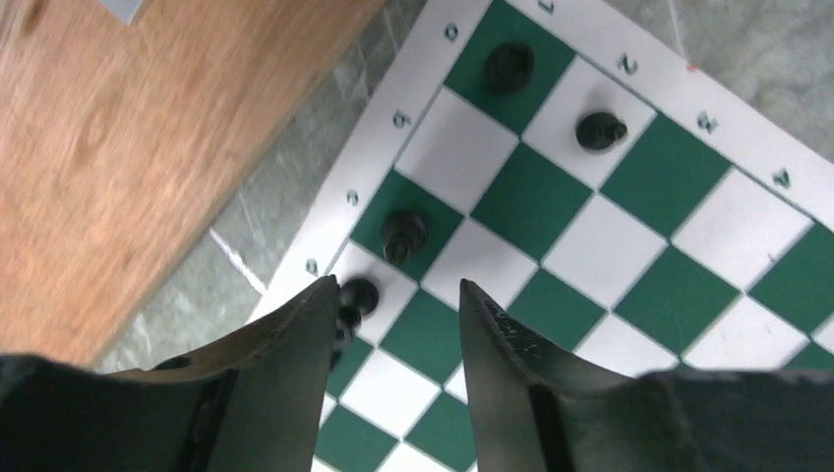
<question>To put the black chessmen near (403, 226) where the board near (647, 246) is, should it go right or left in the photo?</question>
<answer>Right</answer>
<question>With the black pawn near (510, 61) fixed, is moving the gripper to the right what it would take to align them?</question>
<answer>Yes</answer>
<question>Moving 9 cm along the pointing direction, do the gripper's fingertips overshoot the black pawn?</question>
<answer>Yes</answer>
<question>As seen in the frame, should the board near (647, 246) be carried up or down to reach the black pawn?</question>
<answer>Up</answer>
